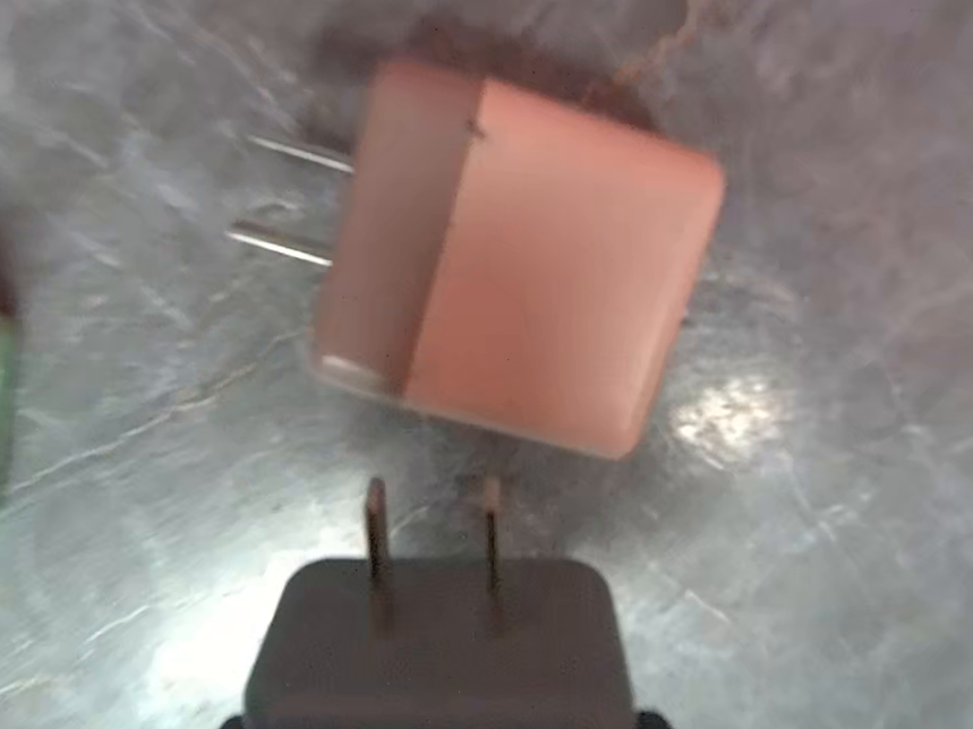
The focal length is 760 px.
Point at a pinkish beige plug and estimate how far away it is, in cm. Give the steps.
Pixel: (528, 221)
Opposite edges: (344, 217), (687, 303)
Size in pixels = sqrt((687 - 344)^2 + (303 - 217)^2) = 354 px
Real size: about 4.5 cm
Distance = focal length * real size / size in pixels = 760 * 4.5 / 354 = 9.7 cm
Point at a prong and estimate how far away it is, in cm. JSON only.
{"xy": [256, 236], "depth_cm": 12.4}
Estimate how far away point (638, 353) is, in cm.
9.8
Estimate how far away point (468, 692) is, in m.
0.076
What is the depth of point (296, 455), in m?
0.132
